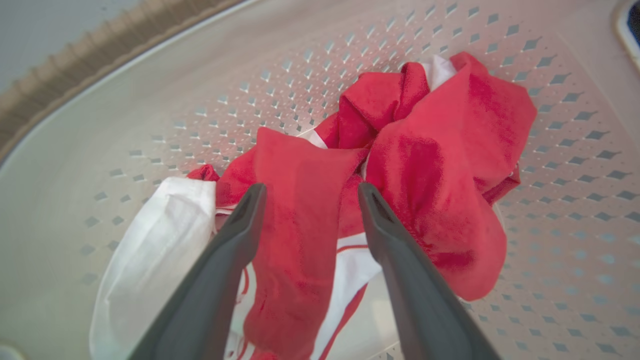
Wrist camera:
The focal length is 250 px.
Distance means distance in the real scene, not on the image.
What distance is there between pixel <495, 324> and pixel <53, 245>? A rough figure will do. Tell me briefly. Roughly 25 centimetres.
If you measured straight from pixel <330, 76> to pixel <555, 160> with a ruler, what would you get? A rough figure will do. Answer in a sentence. It comes to 16 centimetres.
does pixel <555, 160> sit closer to the lens than pixel <534, 56> does
Answer yes or no. no
